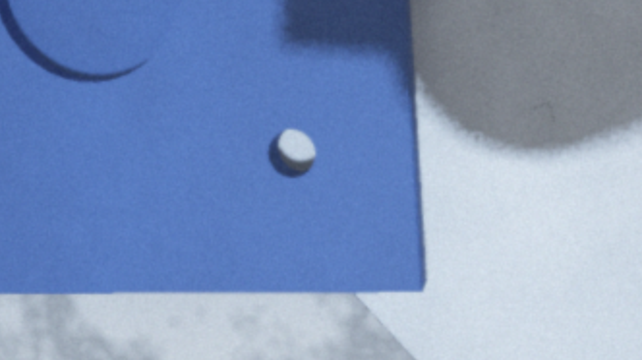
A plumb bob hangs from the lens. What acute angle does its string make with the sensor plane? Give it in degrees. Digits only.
72
